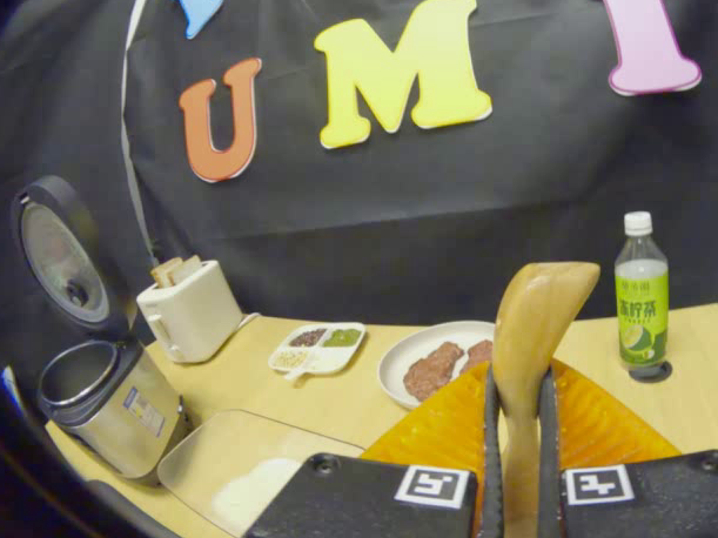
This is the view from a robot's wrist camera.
farther of the surface at (428,475) and the surface at (220,201): The surface at (220,201).
the surface at (453,196) z distance from camera: 0.665 metres.
camera range to the surface at (328,431): 0.446 metres.
line length the surface at (328,431) to the surface at (428,475): 0.420 metres.
camera depth of the surface at (216,325): 0.766 metres.
depth to the surface at (662,330): 0.323 metres.
the surface at (261,244) depth value: 0.913 metres.
the surface at (220,201) distance from the surface at (453,196): 0.616 metres.
